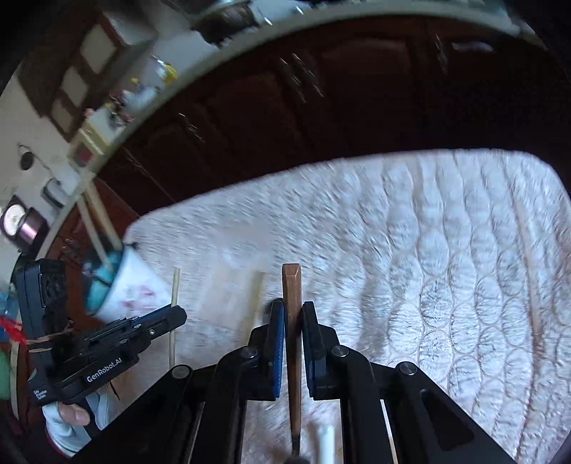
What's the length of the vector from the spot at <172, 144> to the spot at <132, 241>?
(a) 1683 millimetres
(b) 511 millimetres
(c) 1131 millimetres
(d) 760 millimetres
b
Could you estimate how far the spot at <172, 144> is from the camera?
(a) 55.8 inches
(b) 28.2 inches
b
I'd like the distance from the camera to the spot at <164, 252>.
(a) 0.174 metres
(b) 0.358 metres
b
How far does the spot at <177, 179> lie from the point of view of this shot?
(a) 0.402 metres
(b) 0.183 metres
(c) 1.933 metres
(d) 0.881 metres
d
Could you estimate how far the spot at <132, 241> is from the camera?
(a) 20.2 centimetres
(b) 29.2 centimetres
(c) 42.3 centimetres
c
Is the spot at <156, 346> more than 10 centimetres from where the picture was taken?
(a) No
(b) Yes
b
